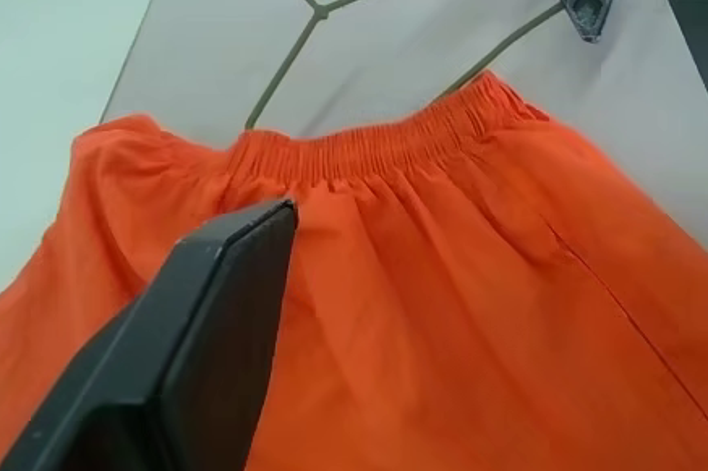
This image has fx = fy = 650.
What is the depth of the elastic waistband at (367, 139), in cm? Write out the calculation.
Real size ≈ 14.2 cm
Opposite edges: (235, 172), (523, 102)
Size in the image = √((523 − 235)² + (172 − 102)²) = 296 px
Distance from the camera = focal length × real size / size in the image = 650 × 14.2 / 296 = 31.2 cm
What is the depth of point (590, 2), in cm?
32.0
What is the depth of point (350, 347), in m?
0.248
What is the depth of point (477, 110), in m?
0.305
